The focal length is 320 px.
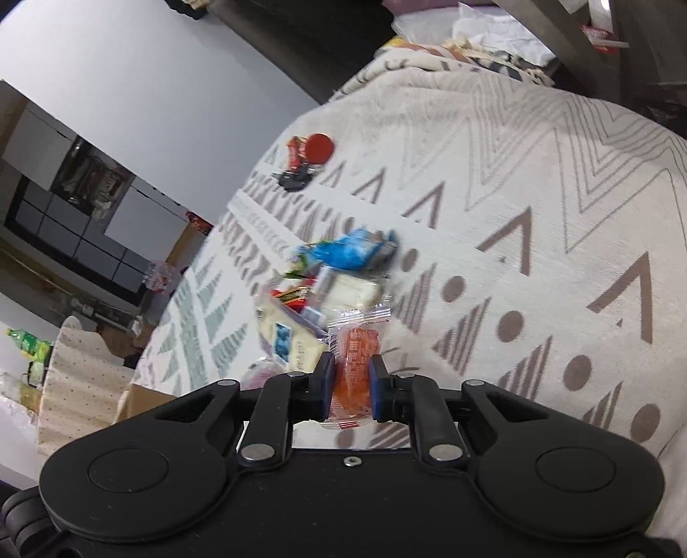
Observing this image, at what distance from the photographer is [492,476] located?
4.7cm

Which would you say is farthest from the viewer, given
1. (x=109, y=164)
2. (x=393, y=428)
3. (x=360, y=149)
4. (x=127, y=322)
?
(x=127, y=322)

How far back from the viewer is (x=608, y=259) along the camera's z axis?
0.12m

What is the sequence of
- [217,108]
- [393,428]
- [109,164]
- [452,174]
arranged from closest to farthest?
1. [393,428]
2. [452,174]
3. [217,108]
4. [109,164]

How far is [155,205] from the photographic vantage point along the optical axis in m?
2.18

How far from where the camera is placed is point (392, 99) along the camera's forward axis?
0.965ft

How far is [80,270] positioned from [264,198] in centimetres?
318.4

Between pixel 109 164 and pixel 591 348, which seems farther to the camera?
pixel 109 164

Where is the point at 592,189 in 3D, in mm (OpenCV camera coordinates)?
(135, -53, 137)

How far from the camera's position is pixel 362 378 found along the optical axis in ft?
0.41

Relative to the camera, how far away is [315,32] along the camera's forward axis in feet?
1.49

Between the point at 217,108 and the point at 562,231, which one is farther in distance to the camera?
the point at 217,108

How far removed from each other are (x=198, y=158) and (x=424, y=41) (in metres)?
1.24

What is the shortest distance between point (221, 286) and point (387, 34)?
526 millimetres

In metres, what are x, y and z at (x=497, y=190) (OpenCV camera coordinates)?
(0.097, -0.062, 0.191)

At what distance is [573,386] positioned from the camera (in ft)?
0.38

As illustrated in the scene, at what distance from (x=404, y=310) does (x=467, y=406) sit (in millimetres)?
126

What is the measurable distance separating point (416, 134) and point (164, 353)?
557 mm

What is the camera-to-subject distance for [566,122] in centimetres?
15.7

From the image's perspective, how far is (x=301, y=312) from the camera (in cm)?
24.9

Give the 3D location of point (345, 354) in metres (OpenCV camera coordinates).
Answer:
(-0.003, 0.029, 0.131)

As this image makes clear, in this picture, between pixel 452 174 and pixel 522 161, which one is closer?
pixel 522 161

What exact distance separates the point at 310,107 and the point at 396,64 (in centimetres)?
128.9
